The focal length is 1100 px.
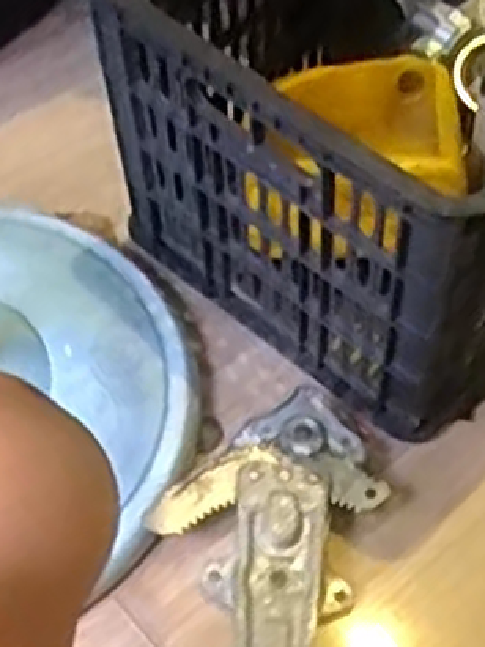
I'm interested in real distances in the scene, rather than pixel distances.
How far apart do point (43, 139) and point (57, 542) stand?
725mm

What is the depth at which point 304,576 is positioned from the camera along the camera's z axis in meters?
0.73

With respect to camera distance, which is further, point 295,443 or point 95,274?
point 95,274

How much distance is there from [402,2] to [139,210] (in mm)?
318

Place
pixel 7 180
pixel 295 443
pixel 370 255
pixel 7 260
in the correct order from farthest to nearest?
1. pixel 7 180
2. pixel 7 260
3. pixel 295 443
4. pixel 370 255

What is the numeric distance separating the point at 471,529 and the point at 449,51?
427 mm

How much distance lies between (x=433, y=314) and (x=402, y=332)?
0.04 meters

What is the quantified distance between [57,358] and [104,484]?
0.49m

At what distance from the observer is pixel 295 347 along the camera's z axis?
84.9 cm

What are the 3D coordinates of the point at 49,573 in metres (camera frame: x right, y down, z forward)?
(-0.055, 0.072, 0.319)

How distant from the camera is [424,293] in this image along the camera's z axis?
2.232ft

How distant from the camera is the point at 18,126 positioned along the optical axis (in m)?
1.01

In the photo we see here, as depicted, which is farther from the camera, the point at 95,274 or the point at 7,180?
the point at 7,180

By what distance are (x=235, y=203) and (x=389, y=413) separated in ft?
0.63

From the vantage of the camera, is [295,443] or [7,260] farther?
[7,260]

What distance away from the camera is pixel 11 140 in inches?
39.44

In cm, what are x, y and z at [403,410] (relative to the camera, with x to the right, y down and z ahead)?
(11.8, 6.4, 79.7)

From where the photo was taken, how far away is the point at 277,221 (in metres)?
0.76

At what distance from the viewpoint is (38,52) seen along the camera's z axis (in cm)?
107.3

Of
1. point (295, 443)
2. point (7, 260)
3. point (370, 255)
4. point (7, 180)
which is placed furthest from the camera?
point (7, 180)

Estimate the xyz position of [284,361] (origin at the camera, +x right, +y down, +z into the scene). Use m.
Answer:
(0.033, 0.030, 0.857)

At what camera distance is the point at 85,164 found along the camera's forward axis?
0.98 metres

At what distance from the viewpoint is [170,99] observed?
2.467ft
